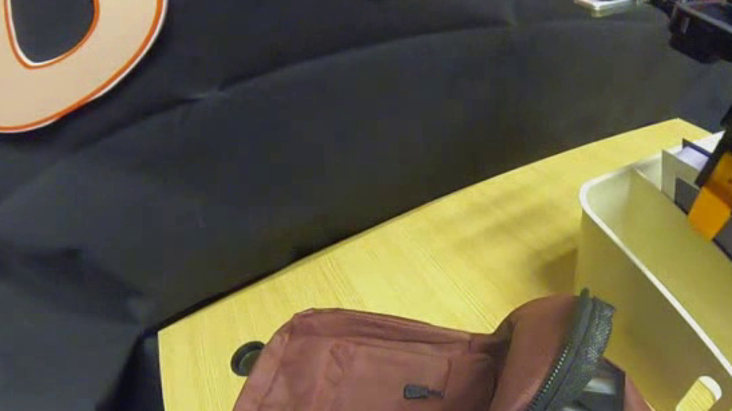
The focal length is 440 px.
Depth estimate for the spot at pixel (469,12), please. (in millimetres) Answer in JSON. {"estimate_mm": 448}
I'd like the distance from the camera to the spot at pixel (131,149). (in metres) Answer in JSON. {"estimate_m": 0.415}
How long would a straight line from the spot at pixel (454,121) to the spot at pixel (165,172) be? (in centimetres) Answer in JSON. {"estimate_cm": 36.3}
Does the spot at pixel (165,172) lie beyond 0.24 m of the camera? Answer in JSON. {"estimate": true}
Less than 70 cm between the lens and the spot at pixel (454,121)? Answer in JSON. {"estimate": true}
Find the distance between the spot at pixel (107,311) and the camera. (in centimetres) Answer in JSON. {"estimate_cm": 51.9}
